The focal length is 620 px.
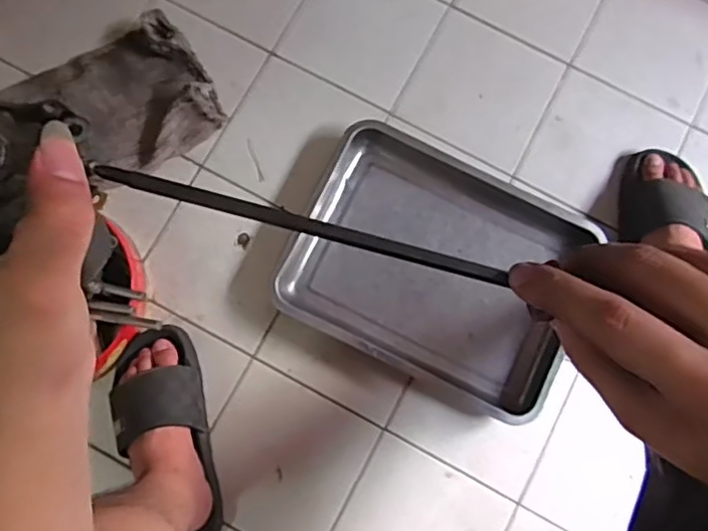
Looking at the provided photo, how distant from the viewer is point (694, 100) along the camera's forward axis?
918 mm

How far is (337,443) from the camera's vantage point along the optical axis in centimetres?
81.8

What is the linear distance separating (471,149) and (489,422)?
1.266ft

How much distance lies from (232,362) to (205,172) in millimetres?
275

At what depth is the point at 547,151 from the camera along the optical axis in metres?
0.910

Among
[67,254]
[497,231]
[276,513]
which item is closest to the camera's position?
[67,254]

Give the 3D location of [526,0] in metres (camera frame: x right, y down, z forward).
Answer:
(0.258, -0.397, 0.931)

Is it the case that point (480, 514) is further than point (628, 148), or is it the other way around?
point (628, 148)

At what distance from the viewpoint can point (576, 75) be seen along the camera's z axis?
913mm

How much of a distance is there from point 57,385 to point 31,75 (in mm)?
804

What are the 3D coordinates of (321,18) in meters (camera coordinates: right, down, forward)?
(-0.049, -0.368, 0.928)

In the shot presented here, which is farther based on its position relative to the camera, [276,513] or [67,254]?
[276,513]

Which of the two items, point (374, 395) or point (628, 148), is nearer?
point (374, 395)

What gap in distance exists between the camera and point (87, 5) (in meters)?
0.935

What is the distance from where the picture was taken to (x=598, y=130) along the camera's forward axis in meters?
0.920

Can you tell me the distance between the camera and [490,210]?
87.7cm

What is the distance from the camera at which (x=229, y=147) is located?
89.5cm

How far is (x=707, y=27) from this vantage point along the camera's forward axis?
93.3 cm

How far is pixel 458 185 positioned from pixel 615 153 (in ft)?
0.822

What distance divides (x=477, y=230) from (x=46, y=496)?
71.9 cm

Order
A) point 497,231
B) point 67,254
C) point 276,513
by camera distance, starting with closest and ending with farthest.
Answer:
1. point 67,254
2. point 276,513
3. point 497,231

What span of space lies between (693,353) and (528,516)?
26.32 inches

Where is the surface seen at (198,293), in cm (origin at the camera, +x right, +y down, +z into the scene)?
(-20.9, 3.7, 83.8)
